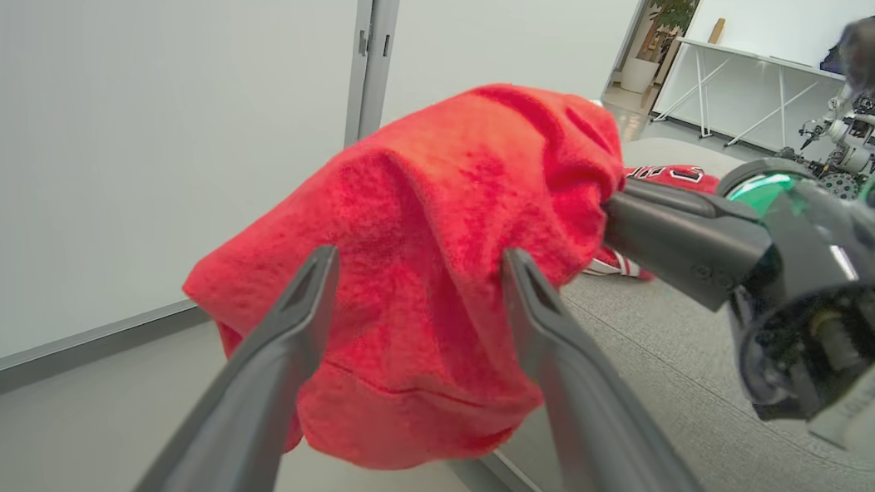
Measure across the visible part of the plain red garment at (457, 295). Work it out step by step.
Real size ≈ 10.0 cm
Opposite edges: (358, 142), (532, 410)
Size in the image = √((532 − 358)² + (410 − 142)²) = 320 px
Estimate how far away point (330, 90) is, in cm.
65.1
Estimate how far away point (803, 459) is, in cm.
30.1
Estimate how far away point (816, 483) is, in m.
0.295
